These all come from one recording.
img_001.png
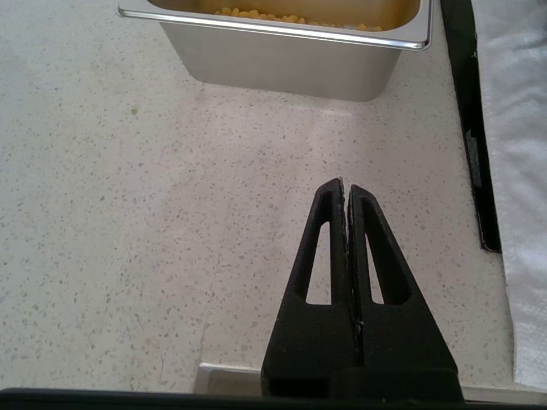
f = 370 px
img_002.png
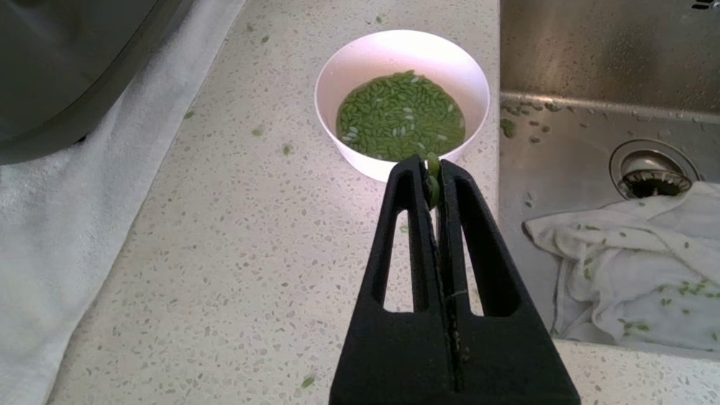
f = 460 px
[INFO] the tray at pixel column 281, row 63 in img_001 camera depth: 31.0 centimetres.
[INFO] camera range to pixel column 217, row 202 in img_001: 30.0 centimetres.
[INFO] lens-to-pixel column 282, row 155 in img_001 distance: 31.6 centimetres.
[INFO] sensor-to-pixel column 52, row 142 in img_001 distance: 34.4 centimetres.
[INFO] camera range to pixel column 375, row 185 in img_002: 35.9 centimetres.
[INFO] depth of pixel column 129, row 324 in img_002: 31.9 centimetres.
